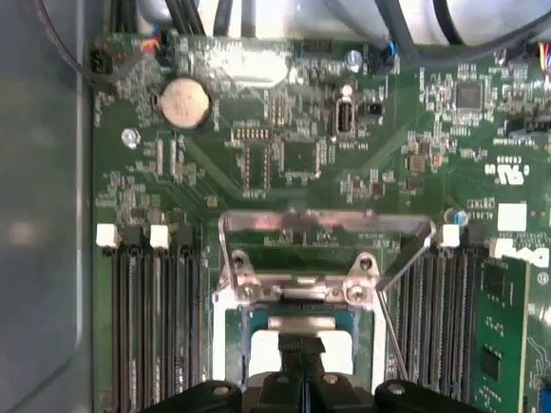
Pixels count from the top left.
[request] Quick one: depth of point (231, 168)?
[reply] 6.4 inches
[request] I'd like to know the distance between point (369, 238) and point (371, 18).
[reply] 4.1 inches
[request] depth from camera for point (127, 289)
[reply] 6.4 inches
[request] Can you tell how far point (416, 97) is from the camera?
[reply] 6.5 inches
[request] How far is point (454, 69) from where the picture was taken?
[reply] 6.5 inches
